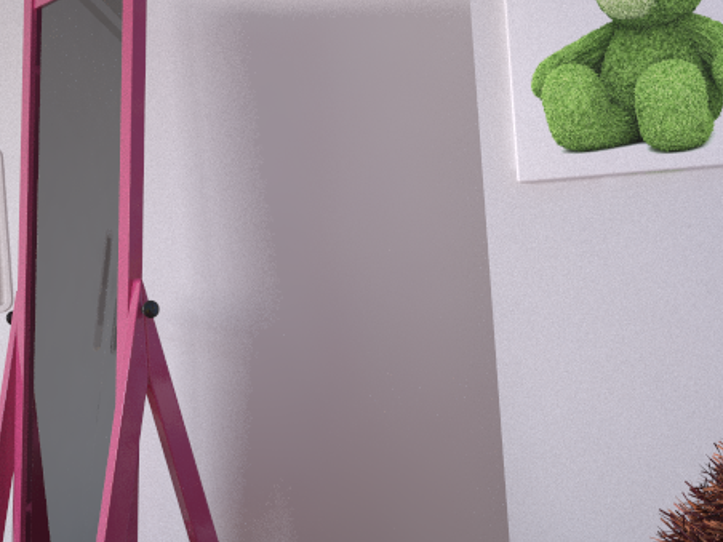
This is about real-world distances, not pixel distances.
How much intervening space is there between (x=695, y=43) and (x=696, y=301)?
0.42 meters

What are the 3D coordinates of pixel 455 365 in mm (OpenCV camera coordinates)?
(184, 186, 2777)

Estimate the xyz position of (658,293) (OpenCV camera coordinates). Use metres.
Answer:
(0.49, 0.04, 2.32)

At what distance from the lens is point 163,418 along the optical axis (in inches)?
91.0

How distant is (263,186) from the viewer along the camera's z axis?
9.43 ft

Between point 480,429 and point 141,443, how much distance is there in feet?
2.33

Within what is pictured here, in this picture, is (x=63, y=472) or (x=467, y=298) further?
(x=467, y=298)

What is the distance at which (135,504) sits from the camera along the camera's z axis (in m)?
2.31

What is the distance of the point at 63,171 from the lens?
2.59m

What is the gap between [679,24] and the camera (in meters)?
2.29

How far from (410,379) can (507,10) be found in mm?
801

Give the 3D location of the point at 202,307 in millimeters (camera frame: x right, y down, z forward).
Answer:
(-322, 75, 2911)

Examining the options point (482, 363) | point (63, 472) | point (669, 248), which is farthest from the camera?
point (482, 363)

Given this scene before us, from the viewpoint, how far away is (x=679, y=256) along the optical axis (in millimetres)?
2306

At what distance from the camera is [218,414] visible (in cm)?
290

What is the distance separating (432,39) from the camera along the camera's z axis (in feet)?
9.13

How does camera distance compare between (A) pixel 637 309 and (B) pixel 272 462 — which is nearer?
(A) pixel 637 309

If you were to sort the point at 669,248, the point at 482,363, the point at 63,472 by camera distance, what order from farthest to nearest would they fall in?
the point at 482,363
the point at 63,472
the point at 669,248

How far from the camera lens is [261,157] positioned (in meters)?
2.88

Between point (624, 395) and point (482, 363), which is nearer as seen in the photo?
point (624, 395)

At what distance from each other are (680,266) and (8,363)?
127 centimetres

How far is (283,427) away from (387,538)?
12.0 inches

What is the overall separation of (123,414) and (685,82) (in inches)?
41.4
